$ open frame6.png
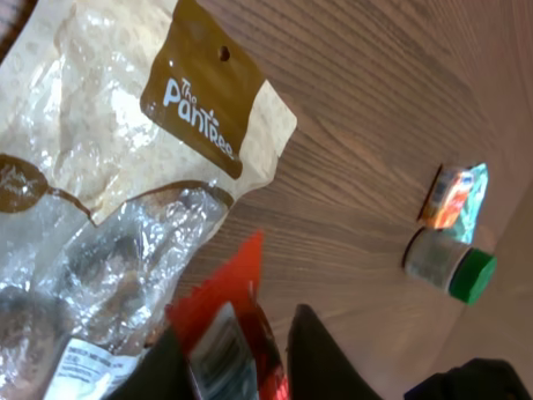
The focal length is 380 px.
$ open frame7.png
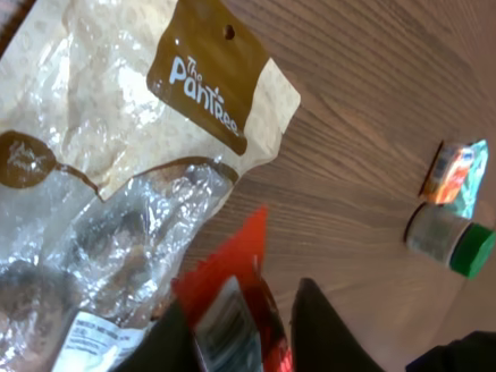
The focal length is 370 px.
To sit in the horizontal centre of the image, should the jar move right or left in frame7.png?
left
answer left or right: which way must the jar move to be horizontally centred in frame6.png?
left
